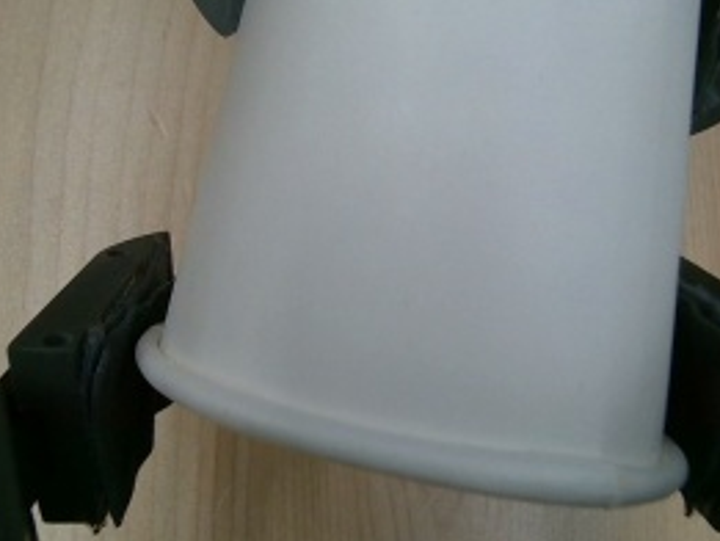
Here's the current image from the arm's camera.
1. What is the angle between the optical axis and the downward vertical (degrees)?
15 deg
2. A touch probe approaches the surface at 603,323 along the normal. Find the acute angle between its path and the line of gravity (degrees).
19 deg
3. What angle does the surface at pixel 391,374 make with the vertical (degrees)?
73 deg
